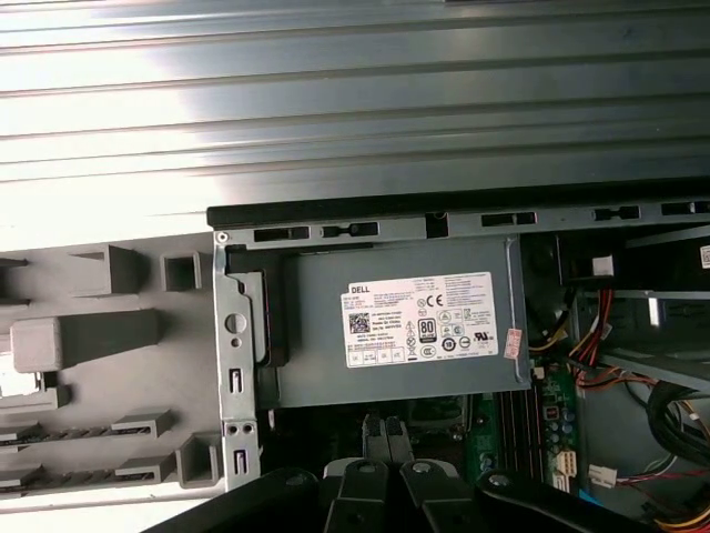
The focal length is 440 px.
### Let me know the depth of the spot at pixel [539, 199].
Approximately 8.6 inches

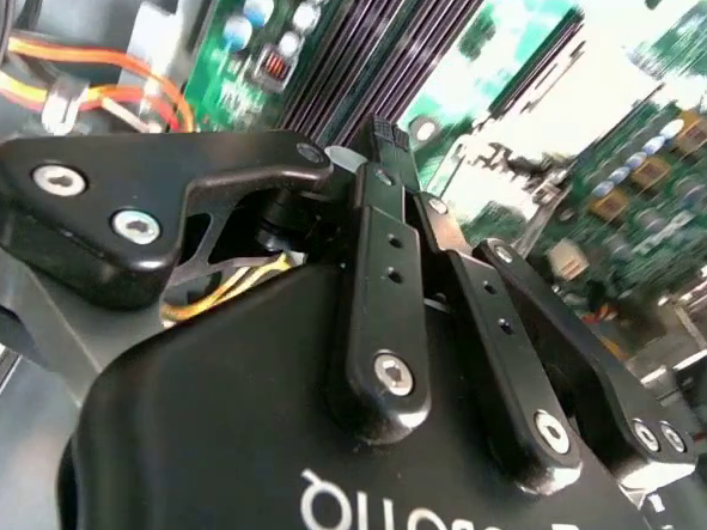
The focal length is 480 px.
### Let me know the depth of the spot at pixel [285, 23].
Approximately 5.5 inches

